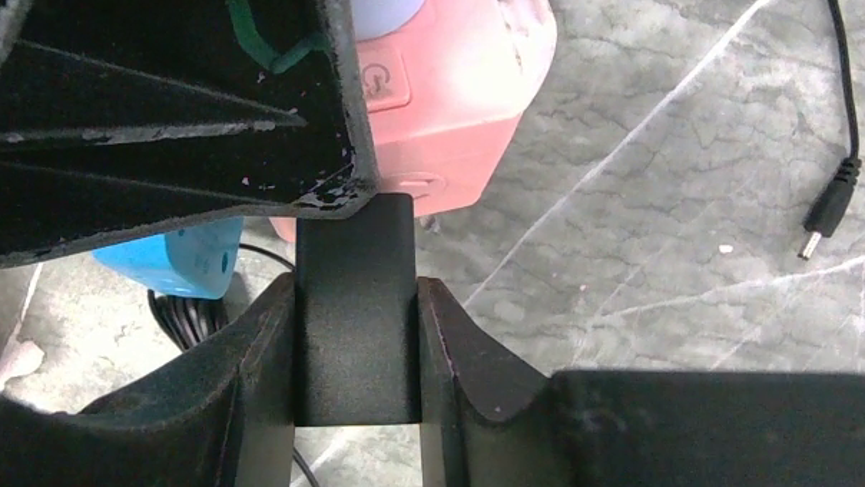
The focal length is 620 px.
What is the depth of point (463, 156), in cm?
13.3
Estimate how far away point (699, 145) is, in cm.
20.2
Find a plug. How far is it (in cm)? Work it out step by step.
Location: (827, 214)
Opposite edges: (800, 257), (858, 160)
Span in the image = √((858 − 800)² + (257 − 160)²) = 113 px
Real span ≈ 3.6 cm
Distance from the camera = focal length × real span ÷ span in the image = 620 × 3.6 ÷ 113 = 19.8 cm
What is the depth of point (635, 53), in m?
0.20
